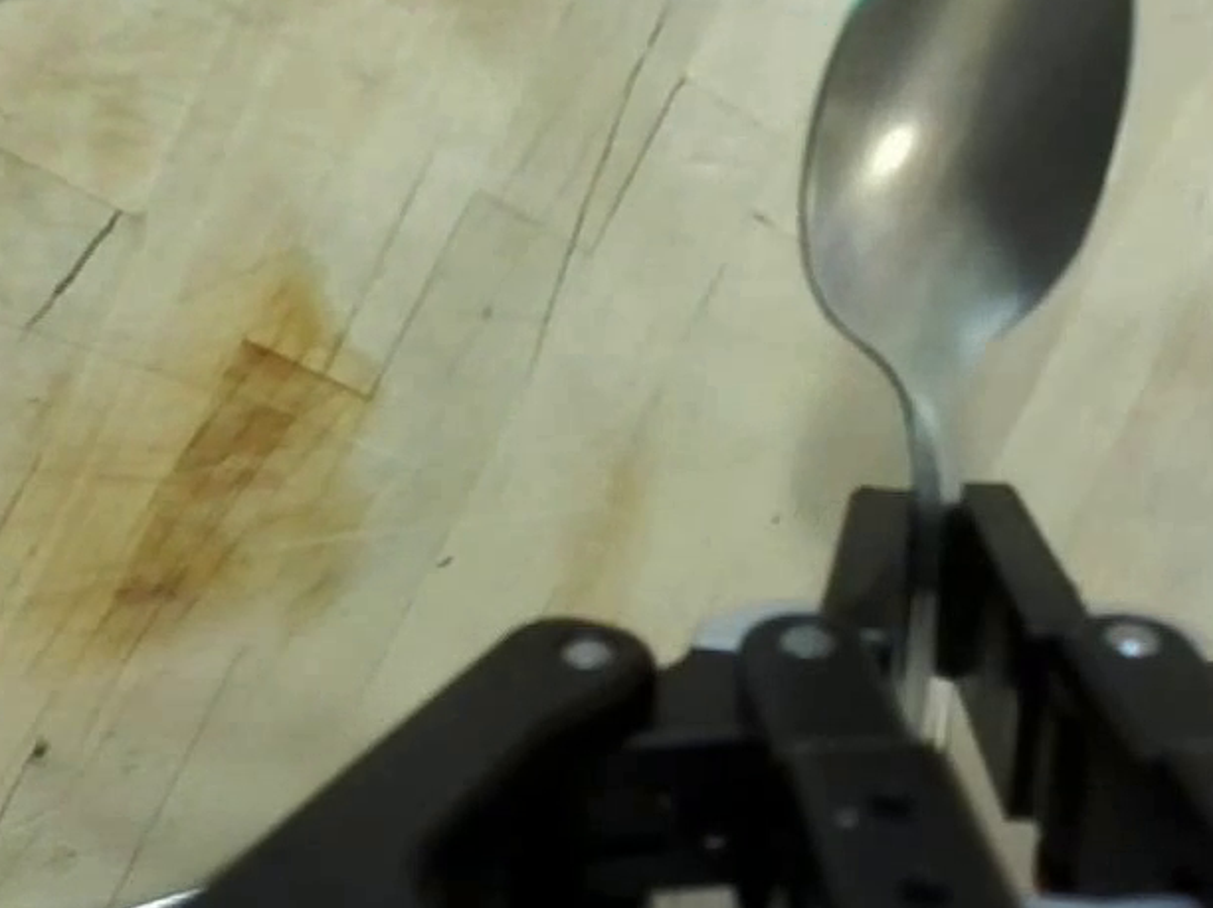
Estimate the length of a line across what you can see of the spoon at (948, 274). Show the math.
True span: about 2.9 cm
Opposite edges: (800, 231), (1039, 302)
Span in pixels = sqrt((1039 - 800)^2 + (302 - 231)^2) = 249 px
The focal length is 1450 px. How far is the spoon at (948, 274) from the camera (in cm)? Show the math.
Depth = focal length * true span / span in pixels = 1450 * 2.9 / 249 = 16.9 cm
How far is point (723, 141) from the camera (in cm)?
26.0
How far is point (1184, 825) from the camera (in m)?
0.10
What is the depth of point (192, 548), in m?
0.24
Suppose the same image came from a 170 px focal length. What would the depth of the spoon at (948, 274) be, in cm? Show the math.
Depth = focal length * true span / span in pixels = 170 * 2.9 / 249 = 2.0 cm
